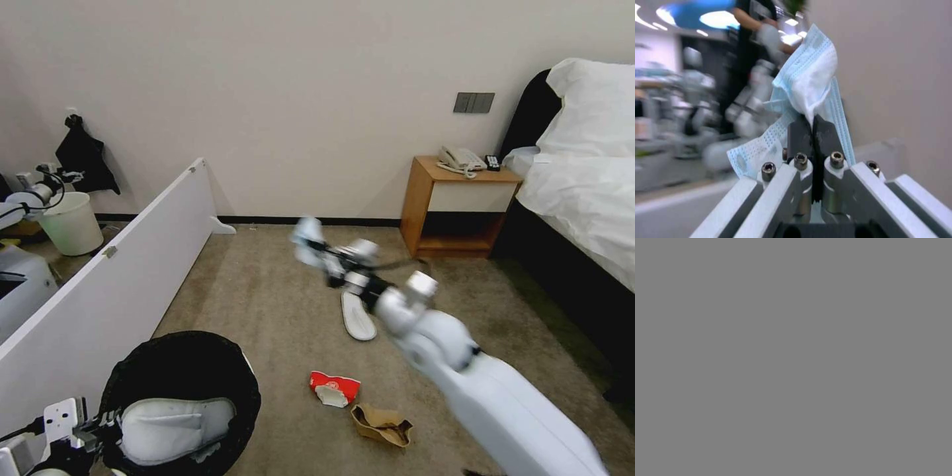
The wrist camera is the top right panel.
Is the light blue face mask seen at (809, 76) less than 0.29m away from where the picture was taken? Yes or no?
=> Yes
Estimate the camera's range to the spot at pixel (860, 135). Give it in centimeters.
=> 142.9cm
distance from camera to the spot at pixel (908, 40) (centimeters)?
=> 104.2cm
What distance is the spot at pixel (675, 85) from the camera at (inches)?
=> 84.9in
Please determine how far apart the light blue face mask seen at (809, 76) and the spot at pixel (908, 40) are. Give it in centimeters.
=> 122.2cm
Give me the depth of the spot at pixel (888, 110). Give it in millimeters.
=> 1193mm
